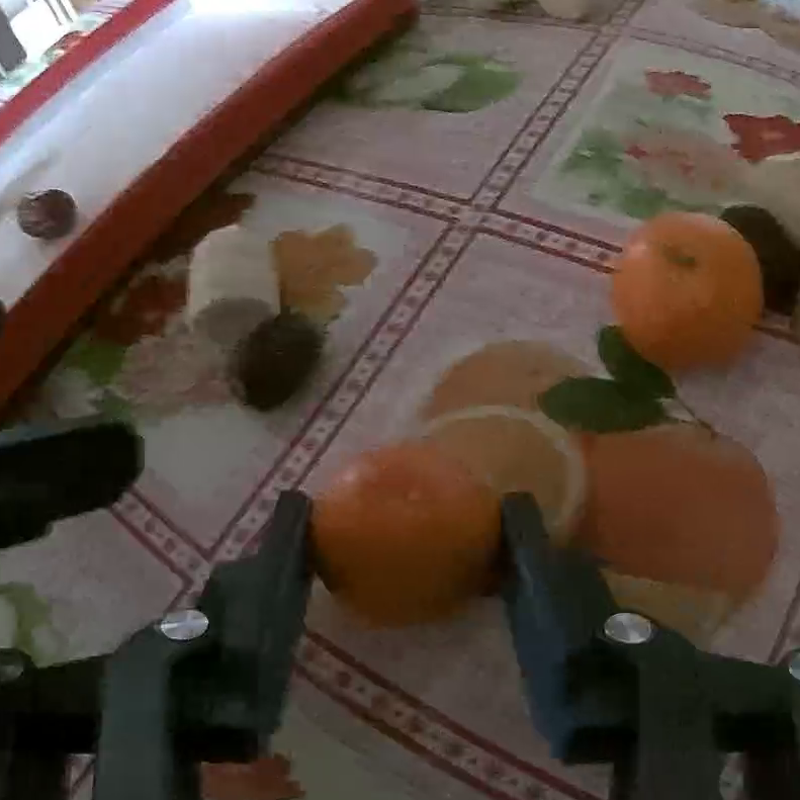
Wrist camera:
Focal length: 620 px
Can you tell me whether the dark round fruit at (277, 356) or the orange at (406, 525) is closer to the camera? The nearer one is the orange.
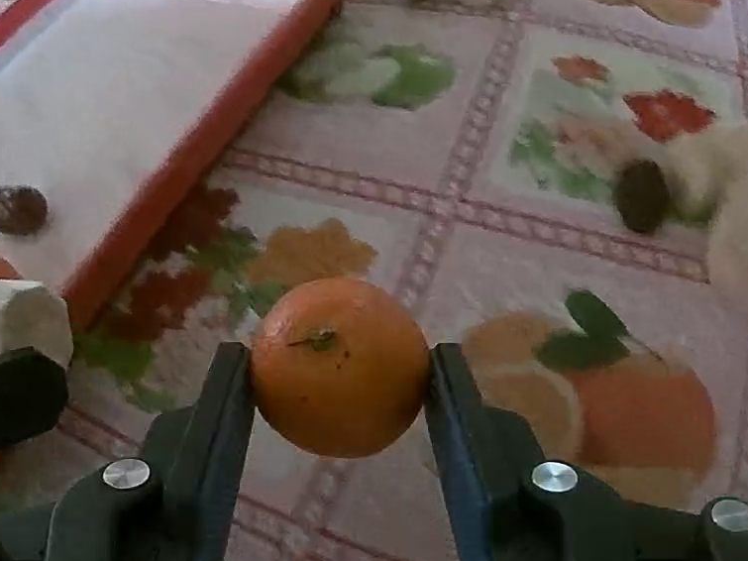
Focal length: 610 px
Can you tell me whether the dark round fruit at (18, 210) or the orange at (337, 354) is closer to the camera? The nearer one is the orange.
